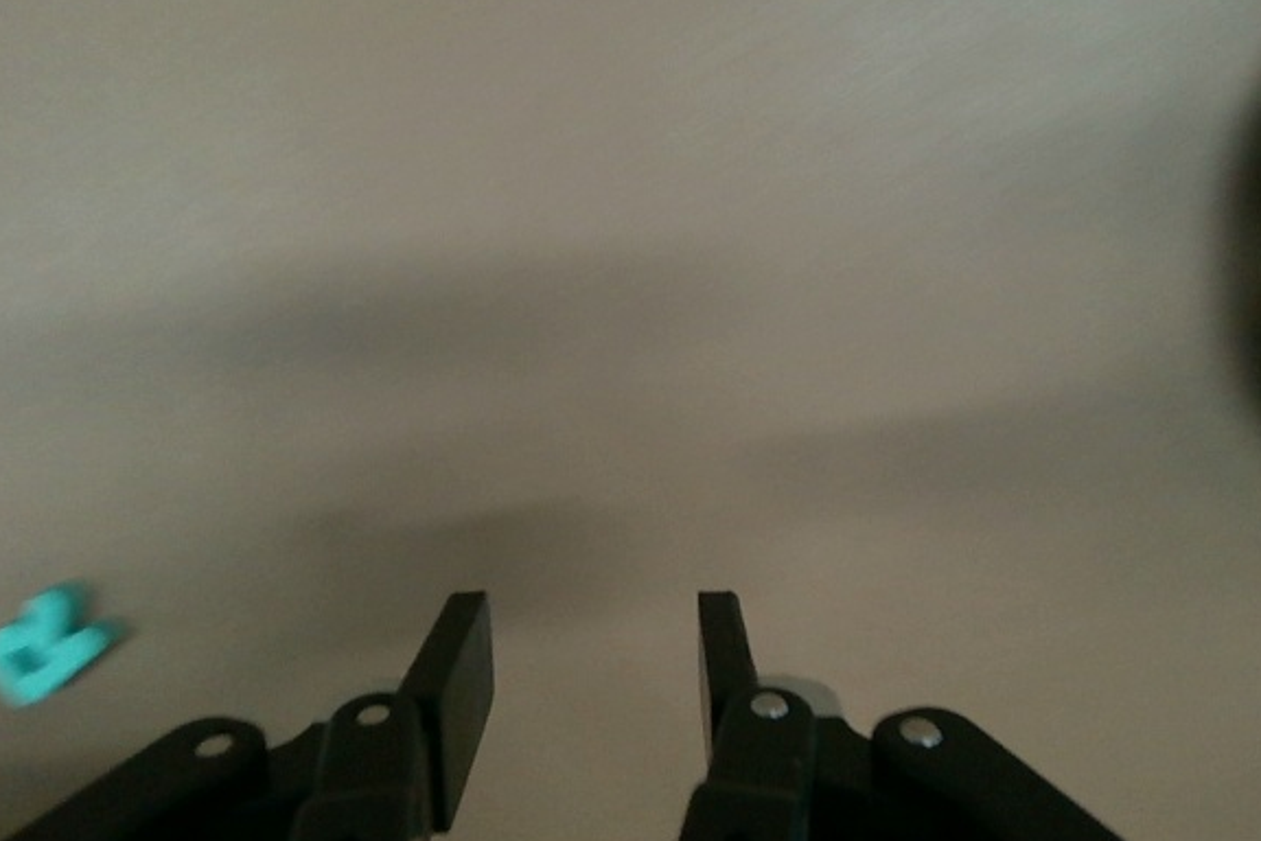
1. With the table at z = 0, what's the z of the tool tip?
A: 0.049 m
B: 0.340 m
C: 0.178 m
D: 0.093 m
D: 0.093 m
